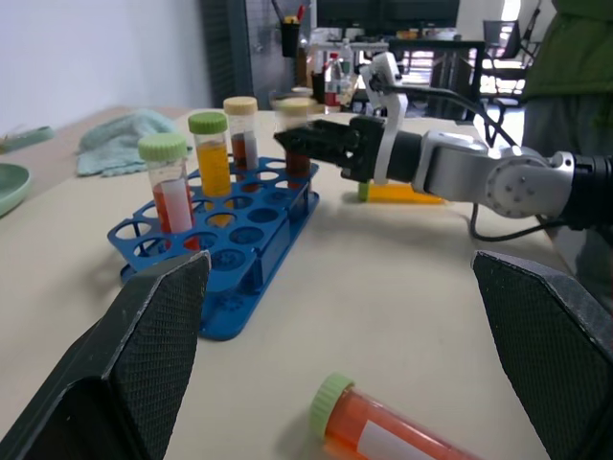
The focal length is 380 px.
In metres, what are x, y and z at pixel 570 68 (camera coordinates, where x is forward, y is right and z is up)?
(0.879, 0.621, 0.390)

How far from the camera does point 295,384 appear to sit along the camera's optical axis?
23.2 centimetres

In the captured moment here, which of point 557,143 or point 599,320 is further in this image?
point 557,143

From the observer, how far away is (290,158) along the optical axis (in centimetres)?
39.7

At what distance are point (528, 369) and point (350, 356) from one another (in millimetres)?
182

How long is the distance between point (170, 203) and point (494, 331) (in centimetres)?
25.3

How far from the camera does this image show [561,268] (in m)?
0.332

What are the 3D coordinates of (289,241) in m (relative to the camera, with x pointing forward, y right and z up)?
(0.356, -0.016, -0.008)

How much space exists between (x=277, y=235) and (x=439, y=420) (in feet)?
0.592

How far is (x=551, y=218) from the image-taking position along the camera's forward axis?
1.109 ft

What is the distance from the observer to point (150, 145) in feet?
0.872

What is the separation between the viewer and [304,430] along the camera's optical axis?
207 mm

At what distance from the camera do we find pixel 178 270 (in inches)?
3.23

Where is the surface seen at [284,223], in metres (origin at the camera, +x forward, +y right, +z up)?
(0.334, -0.019, 0.009)

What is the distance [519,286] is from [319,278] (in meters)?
0.247

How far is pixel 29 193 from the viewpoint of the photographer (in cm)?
48.4

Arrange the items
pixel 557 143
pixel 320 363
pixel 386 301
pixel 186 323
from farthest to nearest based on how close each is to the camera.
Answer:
1. pixel 557 143
2. pixel 386 301
3. pixel 320 363
4. pixel 186 323

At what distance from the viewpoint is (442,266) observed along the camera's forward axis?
33.4 cm

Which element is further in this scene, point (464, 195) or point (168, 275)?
point (464, 195)

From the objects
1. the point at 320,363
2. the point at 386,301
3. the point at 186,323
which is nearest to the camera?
the point at 186,323

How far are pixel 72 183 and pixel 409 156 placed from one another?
0.440 metres

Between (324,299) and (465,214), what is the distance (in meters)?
0.213

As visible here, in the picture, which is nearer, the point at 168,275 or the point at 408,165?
the point at 168,275
